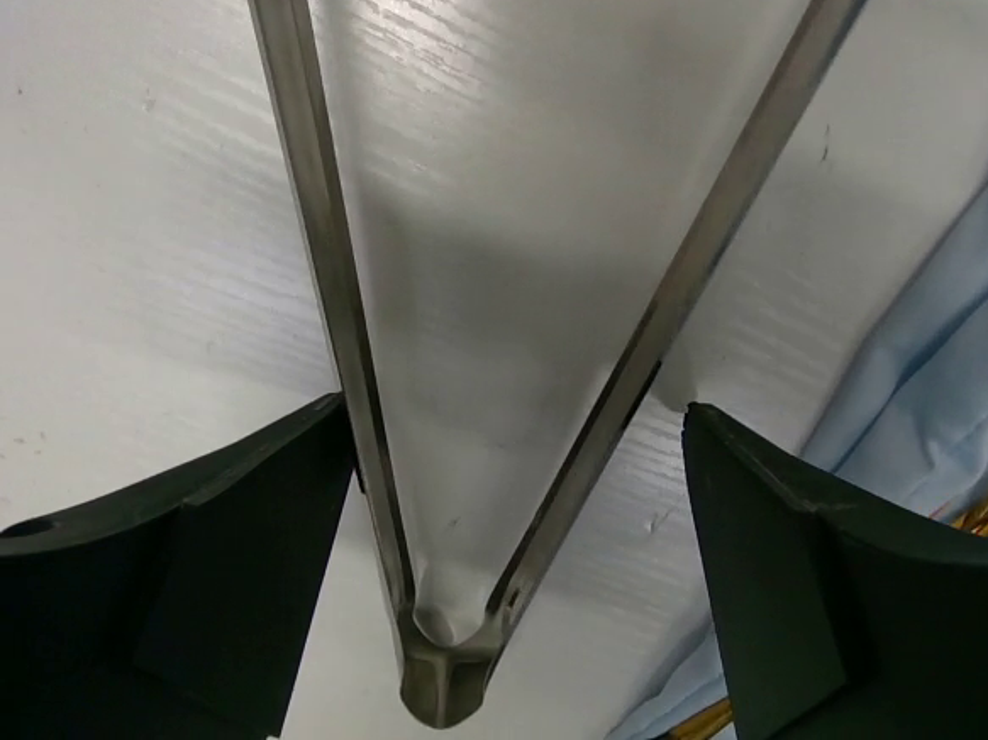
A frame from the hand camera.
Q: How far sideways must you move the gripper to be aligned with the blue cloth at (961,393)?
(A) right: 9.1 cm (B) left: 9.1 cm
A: (A)
